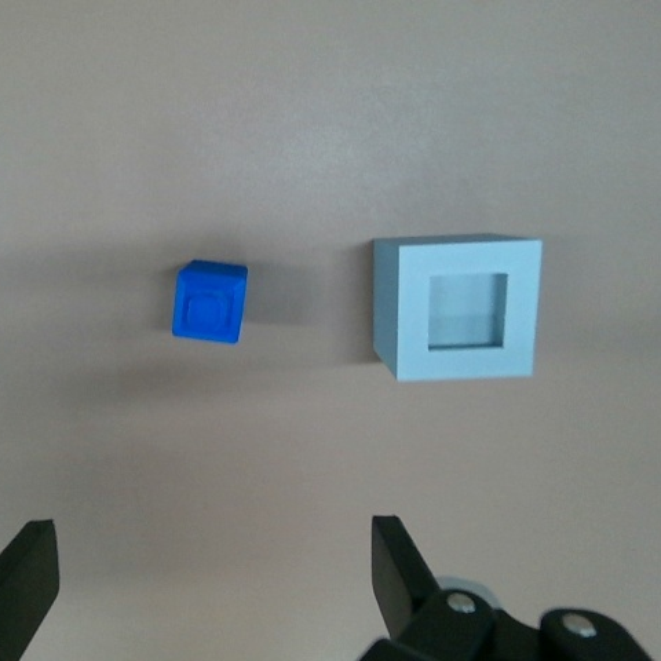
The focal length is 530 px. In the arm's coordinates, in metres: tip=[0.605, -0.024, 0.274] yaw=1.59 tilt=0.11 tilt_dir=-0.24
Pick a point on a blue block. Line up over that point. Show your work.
Blue block: at (456, 296)
Spot straight below the gripper: (250, 317)
Error right in the image: about 0.141 m
Error up in the image: about 0.026 m
Image right, in the arm's axes = (cos(yaw), sin(yaw)) = (cos(1.59), sin(1.59)) = (-0.019, 1.000)
Image up, in the arm's axes = (-sin(yaw), cos(yaw)) = (-1.000, -0.019)
Move = error right * image right + error up * image up = 0.141 * (-0.019, 1.000) + 0.026 * (-1.000, -0.019) = (-0.029, 0.141) m
New position = tip + move = (0.605, -0.024) + (-0.029, 0.141) = (0.576, 0.117) m
Length of the move = sqrt((-0.029)^2 + 0.141^2) = 0.144 m
Already lined up (within 0.02 m)? 0.144 >= 0.02, so no
